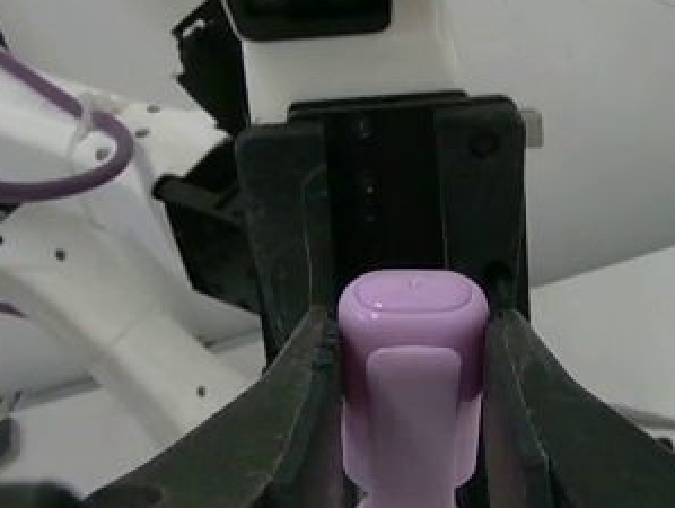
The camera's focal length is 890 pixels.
1. camera to the point at (565, 463) distance pls
8.2 cm.
2. Compute the depth of the point at (39, 132) in camera coordinates.
43.0 cm.
3. Find the distance between the point at (50, 170) and the camera.
43.2 cm.
4. How much distance lies between the point at (21, 77) and the point at (50, 170), point to point?
6.2 cm.
5. Which one is closer up, the point at (513, 466) or the point at (21, 77)?
The point at (513, 466).
6. Tell me which of the point at (159, 136) and the point at (540, 265) is more distant from the lens.
The point at (540, 265).
7. Can you measure the point at (540, 265) to the point at (39, 132)?
61.2 cm.
